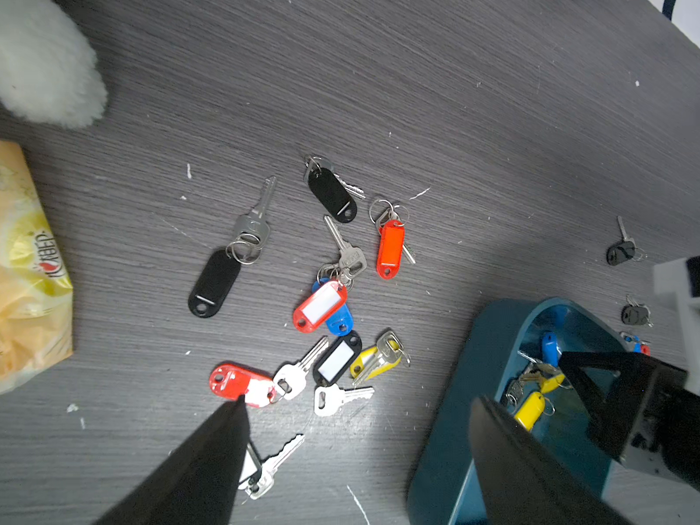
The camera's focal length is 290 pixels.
Q1. Relative to the camera, is the spot at pixel column 189, row 381 nearer than the spot at pixel column 688, row 220? (Y/N)
A1. Y.

Q2. Report the point-to-point distance between the spot at pixel column 470, row 284 and the spot at pixel column 189, row 381. Roughly is fine.
A2. 26 centimeters.

Q3. How far is the spot at pixel column 671, row 246 to the spot at pixel column 399, row 421? Roughly is fine.
A3. 46 centimeters.

Q4. Which is nearer to the camera, would you say: the spot at pixel column 399, row 421 or the spot at pixel column 671, row 246?
A4. The spot at pixel column 399, row 421.

Q5. distance camera the spot at pixel column 470, row 284
Roughly is fine.
A5. 29 centimeters.

Q6. From the camera, how far is the spot at pixel column 567, row 73? Roughly is fine.
A6. 33 centimeters.

